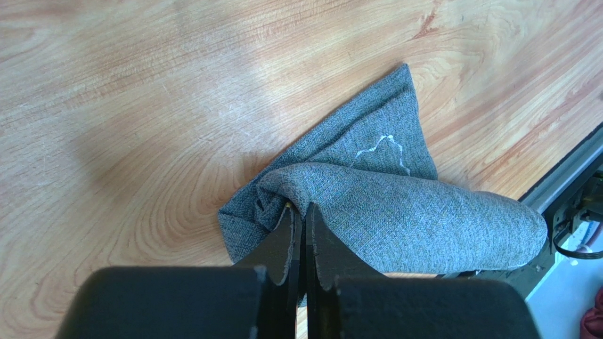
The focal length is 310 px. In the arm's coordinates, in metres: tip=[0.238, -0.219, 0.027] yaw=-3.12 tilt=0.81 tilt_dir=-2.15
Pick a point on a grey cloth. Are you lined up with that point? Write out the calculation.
Grey cloth: pixel (421, 226)
Going straight down, the gripper lands at: (284, 199)
Offset right in the picture ≈ 0.067 m
Offset up in the picture ≈ -0.015 m
Picture right, in the arm's axes = (cos(yaw), sin(yaw)) = (cos(-3.12), sin(-3.12)) = (-1.000, -0.022)
Picture up, in the arm's axes = (-sin(yaw), cos(yaw)) = (0.022, -1.000)
Move = offset right × picture right + offset up × picture up = 0.067 × (-1.000, -0.022) + (-0.015) × (0.022, -1.000) = (-0.067, 0.014) m
Target = tip + move = (0.238, -0.219) + (-0.067, 0.014) = (0.171, -0.205) m
Length of the move = √((-0.067)² + 0.014²) = 0.068 m
Lined up (within 0.02 m)? 0.068 ≥ 0.02, so no
